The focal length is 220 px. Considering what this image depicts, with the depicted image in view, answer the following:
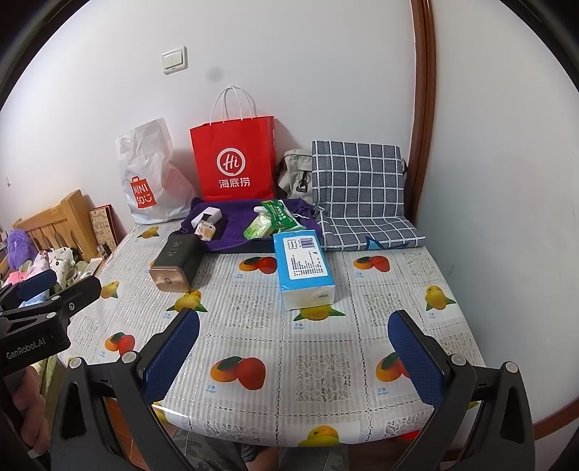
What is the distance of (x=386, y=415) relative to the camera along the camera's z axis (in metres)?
0.218

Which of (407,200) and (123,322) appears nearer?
(123,322)

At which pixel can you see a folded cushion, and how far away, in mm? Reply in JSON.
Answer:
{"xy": [362, 196], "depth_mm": 578}

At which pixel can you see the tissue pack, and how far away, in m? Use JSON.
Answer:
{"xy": [303, 270], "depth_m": 0.373}

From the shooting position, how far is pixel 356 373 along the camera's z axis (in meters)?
0.275

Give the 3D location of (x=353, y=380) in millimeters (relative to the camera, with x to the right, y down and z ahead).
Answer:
(82, 190, 268)

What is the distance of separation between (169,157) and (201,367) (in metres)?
0.561

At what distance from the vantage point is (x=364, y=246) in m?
0.490

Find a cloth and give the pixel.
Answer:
(244, 224)

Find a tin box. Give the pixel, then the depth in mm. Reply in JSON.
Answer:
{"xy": [176, 263], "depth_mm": 383}

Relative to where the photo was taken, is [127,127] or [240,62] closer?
[240,62]

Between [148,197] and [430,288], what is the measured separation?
2.510ft

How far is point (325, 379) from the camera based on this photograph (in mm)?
273

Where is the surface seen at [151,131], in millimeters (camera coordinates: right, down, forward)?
(-385, -309, 446)

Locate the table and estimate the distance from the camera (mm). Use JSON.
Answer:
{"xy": [326, 362], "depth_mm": 294}

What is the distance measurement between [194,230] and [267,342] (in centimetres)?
37.6

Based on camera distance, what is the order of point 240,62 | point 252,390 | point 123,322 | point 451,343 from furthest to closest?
point 240,62 → point 123,322 → point 451,343 → point 252,390

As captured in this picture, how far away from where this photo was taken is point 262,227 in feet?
1.660

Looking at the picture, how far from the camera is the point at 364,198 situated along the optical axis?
1.906ft

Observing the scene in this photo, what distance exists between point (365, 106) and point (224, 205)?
1.787 feet

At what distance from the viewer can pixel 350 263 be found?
1.526ft

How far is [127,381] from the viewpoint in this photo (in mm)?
47
